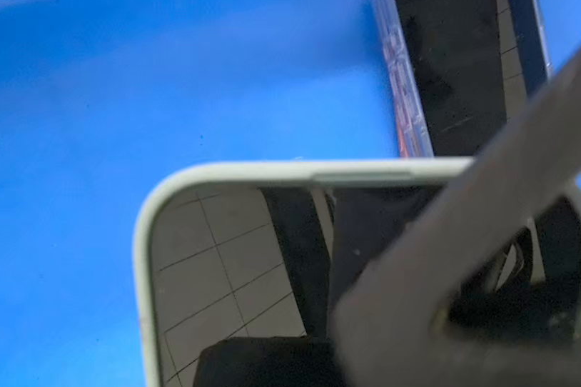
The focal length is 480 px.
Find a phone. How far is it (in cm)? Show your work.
Position in the image: (461, 34)
Edge pixels: (384, 55), (542, 26)
Size in pixels = √((542 − 384)² + (55 − 26)²) = 161 px
True size ≈ 7.9 cm
Depth = focal length × true size ÷ size in pixels = 480 × 7.9 ÷ 161 = 23.6 cm
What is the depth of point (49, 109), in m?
0.206
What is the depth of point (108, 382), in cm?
22.3
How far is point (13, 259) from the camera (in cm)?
20.8
